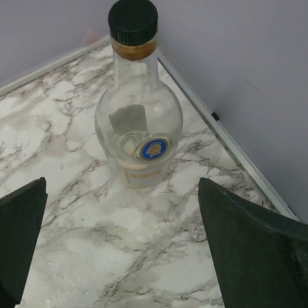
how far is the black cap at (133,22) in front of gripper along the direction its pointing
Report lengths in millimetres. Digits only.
64
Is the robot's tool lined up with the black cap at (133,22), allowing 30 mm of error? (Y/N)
N.
